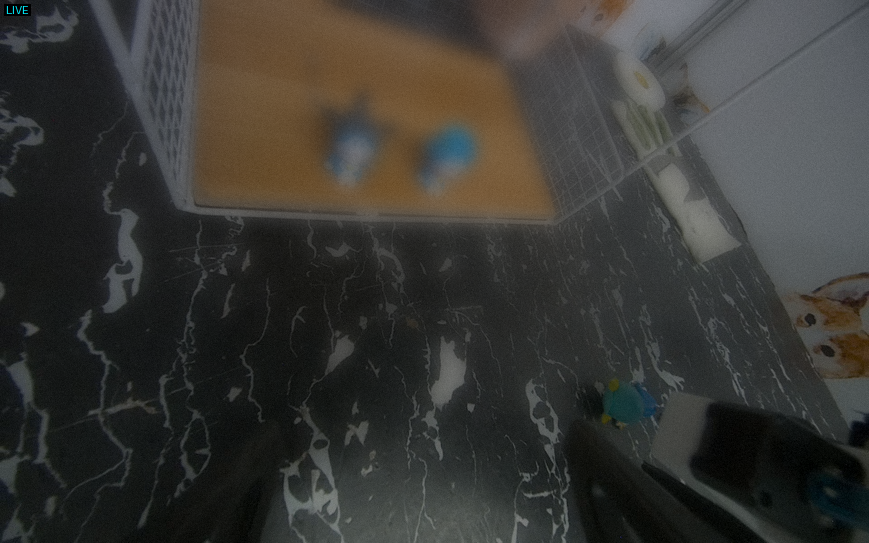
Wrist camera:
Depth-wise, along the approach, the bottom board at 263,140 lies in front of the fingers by 0.143 metres.
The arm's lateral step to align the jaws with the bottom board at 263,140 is 0.102 metres to the left.
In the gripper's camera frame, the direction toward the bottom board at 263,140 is up.
